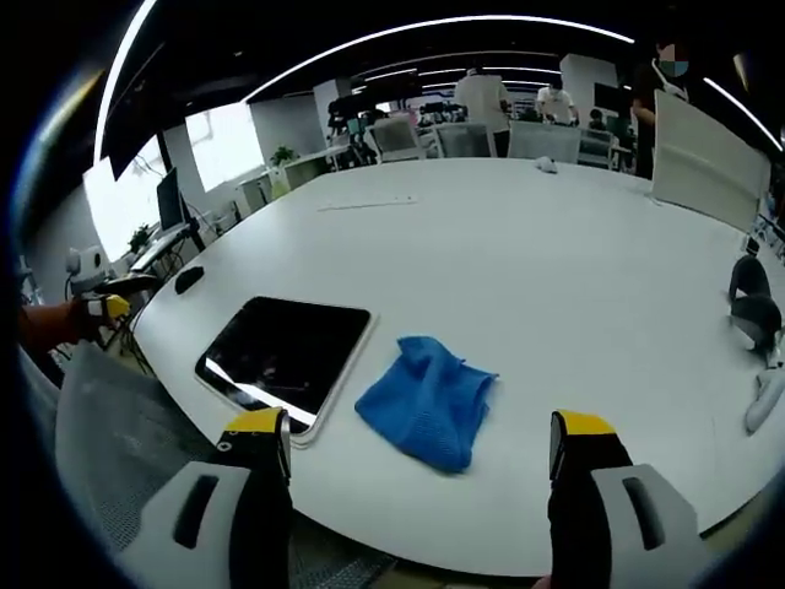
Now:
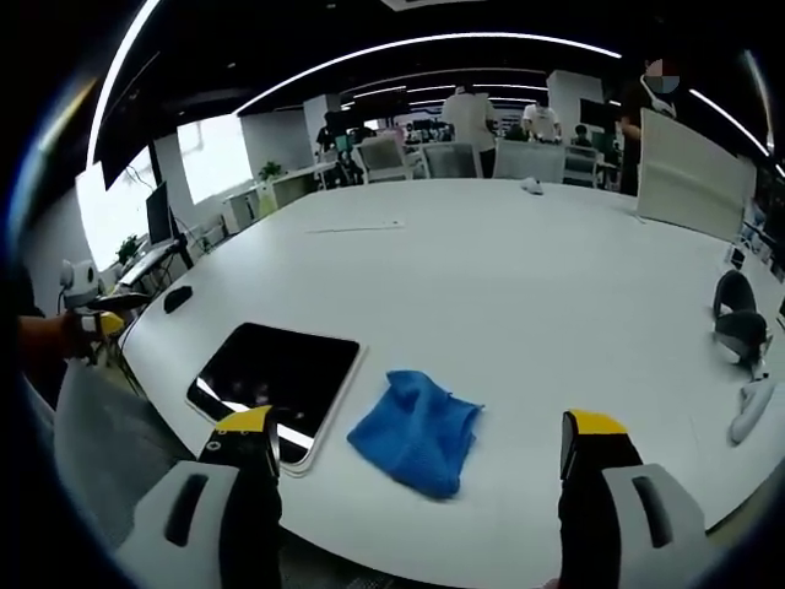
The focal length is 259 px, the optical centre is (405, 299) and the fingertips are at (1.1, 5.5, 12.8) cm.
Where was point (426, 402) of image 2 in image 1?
[437, 370]
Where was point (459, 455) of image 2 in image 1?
[471, 427]
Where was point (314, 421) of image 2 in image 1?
[321, 390]
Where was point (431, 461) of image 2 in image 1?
[441, 433]
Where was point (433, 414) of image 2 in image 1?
[445, 382]
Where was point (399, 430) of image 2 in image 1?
[408, 399]
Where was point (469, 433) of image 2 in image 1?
[482, 404]
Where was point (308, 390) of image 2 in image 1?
[316, 361]
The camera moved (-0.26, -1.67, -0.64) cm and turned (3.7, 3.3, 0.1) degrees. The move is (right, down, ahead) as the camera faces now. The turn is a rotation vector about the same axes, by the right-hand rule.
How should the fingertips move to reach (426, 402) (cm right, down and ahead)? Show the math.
Match in image 1: (437, 370)
Lens distortion: too large to triangulate
Depth: about 19.6 cm
Right of the camera: about 1.7 cm
Down from the camera: about 8.3 cm
From the fingertips = (right, down, depth) - fingertips = (1.7, 8.3, 19.6) - (1.1, 5.5, 12.8) = (0.6, 2.8, 6.8) cm
Would the fingertips close on that exact spot? no
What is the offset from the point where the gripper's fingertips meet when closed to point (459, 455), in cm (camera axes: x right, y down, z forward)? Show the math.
Match in image 1: (471, 427)
Lens distortion: too large to triangulate
Depth: about 16.7 cm
Right of the camera: about 4.1 cm
Down from the camera: about 11.9 cm
From the fingertips = (right, down, depth) - fingertips = (4.1, 11.9, 16.7) - (1.1, 5.5, 12.8) = (3.0, 6.4, 3.9) cm
Would the fingertips close on that exact spot? no
